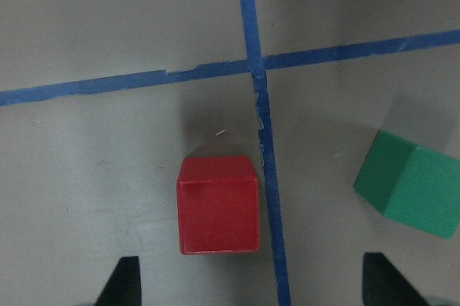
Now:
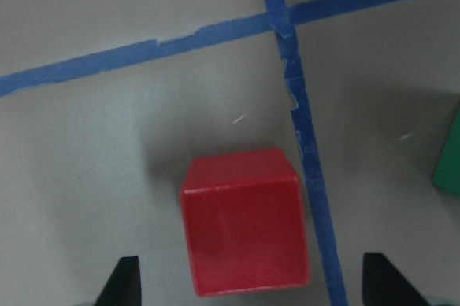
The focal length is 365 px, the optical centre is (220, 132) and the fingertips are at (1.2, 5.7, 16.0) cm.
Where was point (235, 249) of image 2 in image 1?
[210, 224]
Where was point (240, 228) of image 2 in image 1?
[215, 211]
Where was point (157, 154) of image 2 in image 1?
[158, 152]
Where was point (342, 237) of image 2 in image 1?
[286, 223]
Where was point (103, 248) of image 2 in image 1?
[112, 219]
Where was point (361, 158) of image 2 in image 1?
[305, 168]
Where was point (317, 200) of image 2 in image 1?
[272, 195]
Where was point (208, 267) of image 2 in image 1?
[191, 235]
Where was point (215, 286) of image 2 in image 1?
[194, 248]
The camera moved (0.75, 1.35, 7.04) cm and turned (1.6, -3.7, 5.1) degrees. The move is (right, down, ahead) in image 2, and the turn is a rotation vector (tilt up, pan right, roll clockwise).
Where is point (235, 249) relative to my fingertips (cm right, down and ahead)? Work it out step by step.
Match in image 1: (210, 224)
Lens distortion: small
Corrected for the turn = (210, 224) rotated by (-1.6, 3.7, -5.1) degrees = (242, 234)
Disparity in y = 234 - 249 = -15 px
Pixels from centre = 234 - 132 = 102 px
Depth = (focal length · move down - pixels from centre · move ahead) / disparity = (365 · 1.35 - 102 · 7.04) / (-15) = (492.75 - 718.08) / (-15) = -225.33 / (-15) = 15.0 cm
Right of the camera = (x - centre x) · depth / focal length = (235 - 220) · 15.0 / 365 = 0.6 cm
Down from the camera = (y - centre y) · depth / focal length = (249 - 132) · 15.0 / 365 = 4.8 cm
From the fingertips = (right, down, depth) - fingertips = (0.6, 4.8, 15.0) - (1.2, 5.7, 16.0) = (-0.6, -0.9, -1.0) cm
Is that point where the fingertips would close? maybe
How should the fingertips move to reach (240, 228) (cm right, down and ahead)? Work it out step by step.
Match in image 1: (215, 211)
Lens distortion: small
Corrected for the turn = (215, 211) rotated by (-1.6, 3.7, -5.1) degrees = (246, 221)
Disparity in y = 221 - 228 = -7 px, too small to triangulate
Depth by eye ≈ 14.5 cm
Right of the camera = (x - centre x) · depth / focal length = (240 - 220) · 14.5 / 365 = 0.8 cm
Down from the camera = (y - centre y) · depth / focal length = (228 - 132) · 14.5 / 365 = 3.8 cm
From the fingertips = (right, down, depth) - fingertips = (0.8, 3.8, 14.5) - (1.2, 5.7, 16.0) = (-0.4, -1.9, -1.5) cm
Is that point where the fingertips would close? no
